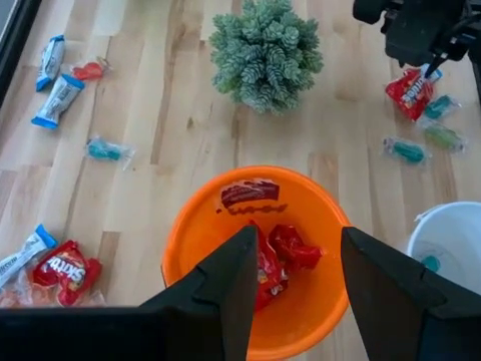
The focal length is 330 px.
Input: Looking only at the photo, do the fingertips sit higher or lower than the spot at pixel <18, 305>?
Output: higher
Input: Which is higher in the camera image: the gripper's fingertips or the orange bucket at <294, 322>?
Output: the gripper's fingertips
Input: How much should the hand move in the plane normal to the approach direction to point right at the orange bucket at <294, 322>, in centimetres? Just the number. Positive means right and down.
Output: (1.1, 17.2)
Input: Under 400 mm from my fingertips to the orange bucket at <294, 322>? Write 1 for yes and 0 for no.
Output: 1
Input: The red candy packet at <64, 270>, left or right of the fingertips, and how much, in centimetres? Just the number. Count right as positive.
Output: -24.7
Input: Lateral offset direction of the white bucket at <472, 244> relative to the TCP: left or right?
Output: right
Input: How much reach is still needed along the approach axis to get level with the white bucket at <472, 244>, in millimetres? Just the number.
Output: 235
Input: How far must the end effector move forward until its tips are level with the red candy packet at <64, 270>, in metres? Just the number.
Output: 0.214
